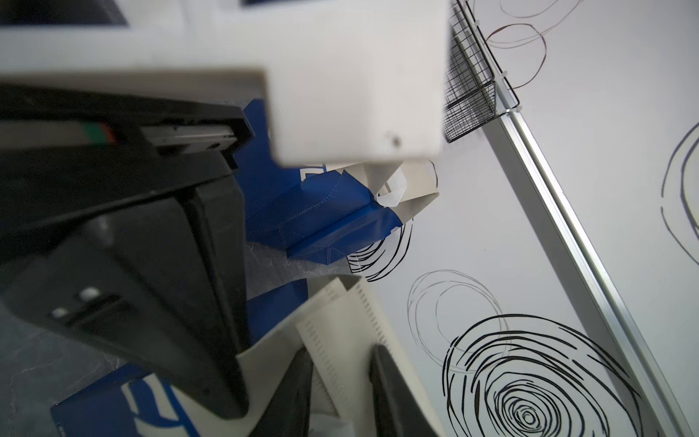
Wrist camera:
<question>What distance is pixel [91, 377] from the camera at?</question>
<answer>0.205 meters</answer>
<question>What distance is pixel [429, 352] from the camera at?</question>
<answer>0.547 meters</answer>
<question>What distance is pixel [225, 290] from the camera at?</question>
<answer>0.082 meters</answer>
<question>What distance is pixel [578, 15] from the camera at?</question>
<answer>0.424 meters</answer>
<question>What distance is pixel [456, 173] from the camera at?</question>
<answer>0.526 meters</answer>
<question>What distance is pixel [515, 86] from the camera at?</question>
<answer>0.470 meters</answer>
